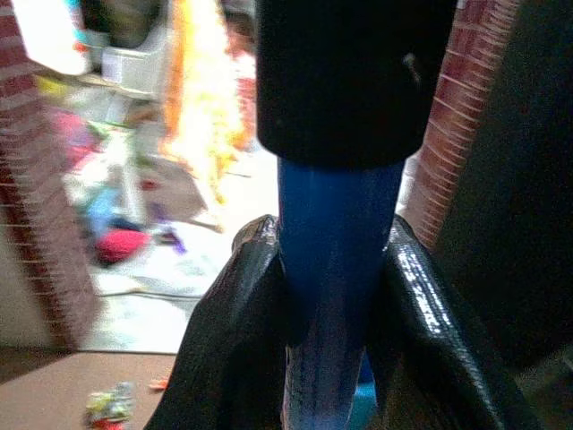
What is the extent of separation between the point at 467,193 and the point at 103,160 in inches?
41.81

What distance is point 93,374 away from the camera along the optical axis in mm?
938

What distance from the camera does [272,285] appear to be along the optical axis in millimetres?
66

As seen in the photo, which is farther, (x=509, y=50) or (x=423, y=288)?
(x=509, y=50)

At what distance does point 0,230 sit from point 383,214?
3.231 feet

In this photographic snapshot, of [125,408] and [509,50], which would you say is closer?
[509,50]

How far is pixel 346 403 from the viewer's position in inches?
3.88

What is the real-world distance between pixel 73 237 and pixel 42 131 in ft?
0.928

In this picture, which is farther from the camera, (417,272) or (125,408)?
(125,408)

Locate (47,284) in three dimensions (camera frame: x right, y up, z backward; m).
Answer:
(-0.573, -0.174, -0.867)

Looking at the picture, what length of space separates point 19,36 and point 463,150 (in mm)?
906

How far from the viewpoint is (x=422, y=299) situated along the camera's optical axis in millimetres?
61

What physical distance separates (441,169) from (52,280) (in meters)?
0.927

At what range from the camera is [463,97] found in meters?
0.698

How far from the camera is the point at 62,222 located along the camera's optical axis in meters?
0.895

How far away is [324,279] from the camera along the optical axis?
66 millimetres

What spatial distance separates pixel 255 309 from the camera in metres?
0.061

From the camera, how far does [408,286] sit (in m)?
0.063

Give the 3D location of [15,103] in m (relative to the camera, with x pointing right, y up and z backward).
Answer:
(-0.535, 0.213, -0.714)

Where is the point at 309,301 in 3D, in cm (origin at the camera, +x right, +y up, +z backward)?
(0.4, -1.7, -7.1)

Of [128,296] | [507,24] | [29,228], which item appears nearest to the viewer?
[507,24]

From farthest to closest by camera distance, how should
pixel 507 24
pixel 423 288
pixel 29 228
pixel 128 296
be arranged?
pixel 128 296, pixel 29 228, pixel 507 24, pixel 423 288

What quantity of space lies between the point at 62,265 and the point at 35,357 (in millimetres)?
285
